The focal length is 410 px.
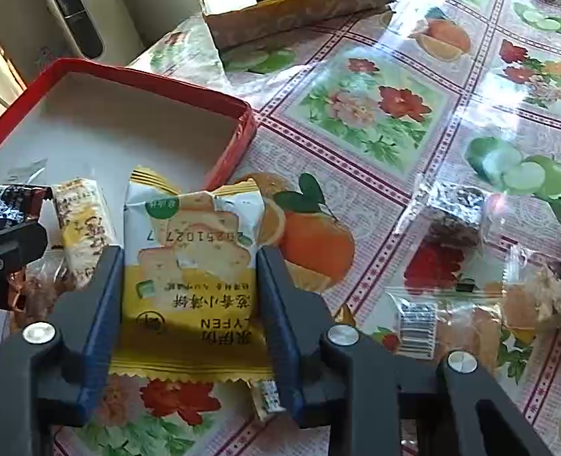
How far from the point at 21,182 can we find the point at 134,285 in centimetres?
21.8

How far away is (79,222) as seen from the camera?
0.22m

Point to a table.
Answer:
(545, 88)

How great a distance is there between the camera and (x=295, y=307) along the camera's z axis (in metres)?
0.09

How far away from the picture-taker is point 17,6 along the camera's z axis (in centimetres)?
147.0

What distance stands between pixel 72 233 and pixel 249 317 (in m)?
0.15

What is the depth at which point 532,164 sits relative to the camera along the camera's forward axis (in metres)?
0.25

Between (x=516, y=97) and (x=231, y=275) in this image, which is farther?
(x=516, y=97)

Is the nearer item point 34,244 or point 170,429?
point 34,244

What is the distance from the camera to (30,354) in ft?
0.21

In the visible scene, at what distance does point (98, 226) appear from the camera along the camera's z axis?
0.22 meters

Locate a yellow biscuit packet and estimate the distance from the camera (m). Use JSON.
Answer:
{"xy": [192, 269], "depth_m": 0.112}

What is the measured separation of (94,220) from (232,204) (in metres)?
0.14

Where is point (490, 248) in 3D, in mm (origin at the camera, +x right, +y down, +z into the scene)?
(126, 17, 222)

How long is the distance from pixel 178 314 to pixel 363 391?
0.06 meters

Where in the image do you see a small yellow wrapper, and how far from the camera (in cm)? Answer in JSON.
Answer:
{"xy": [265, 395], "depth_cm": 18.3}

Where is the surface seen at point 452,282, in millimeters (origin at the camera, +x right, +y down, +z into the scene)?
(98, 33, 217)

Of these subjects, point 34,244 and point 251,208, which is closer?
point 251,208

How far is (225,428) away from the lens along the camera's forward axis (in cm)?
18.9

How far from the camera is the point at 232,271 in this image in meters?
0.11

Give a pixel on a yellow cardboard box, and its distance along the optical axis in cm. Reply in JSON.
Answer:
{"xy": [325, 2], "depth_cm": 32.0}
